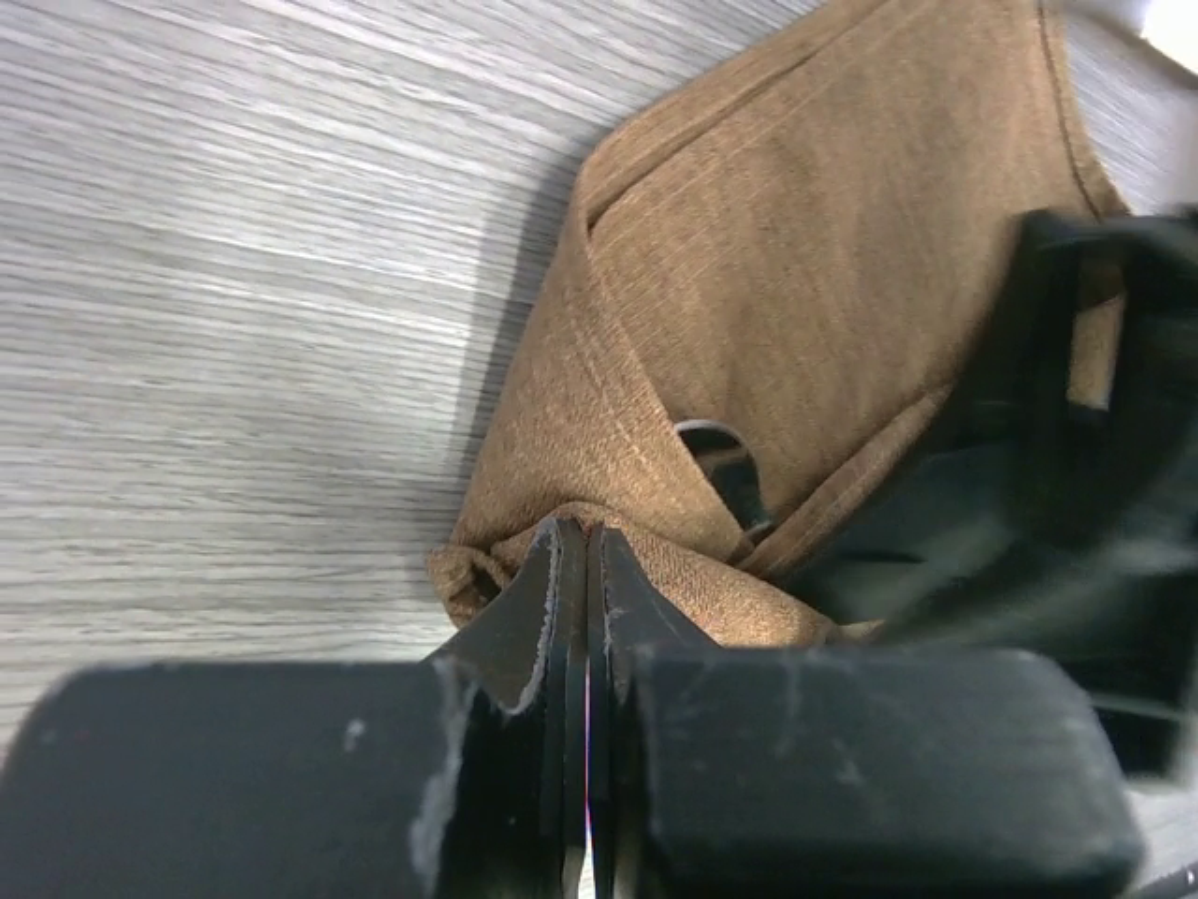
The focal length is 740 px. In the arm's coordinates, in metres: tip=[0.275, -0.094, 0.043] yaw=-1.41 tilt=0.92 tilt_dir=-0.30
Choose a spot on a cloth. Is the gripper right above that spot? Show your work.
Cloth: pixel (779, 263)
Going straight down, the gripper lands at: (521, 521)
Offset right in the picture ≈ 0.078 m
Offset up in the picture ≈ 0.066 m
Picture right, in the arm's axes = (cos(yaw), sin(yaw)) = (cos(-1.41), sin(-1.41)) = (0.160, -0.987)
Picture up, in the arm's axes = (-sin(yaw), cos(yaw)) = (0.987, 0.160)
Move = offset right × picture right + offset up × picture up = 0.078 × (0.160, -0.987) + 0.066 × (0.987, 0.160) = (0.078, -0.066) m
New position = tip + move = (0.275, -0.094) + (0.078, -0.066) = (0.353, -0.160) m
Distance to move = √(0.078² + (-0.066)²) = 0.102 m
Lined up (within 0.02 m)? 0.102 ≥ 0.02, so no
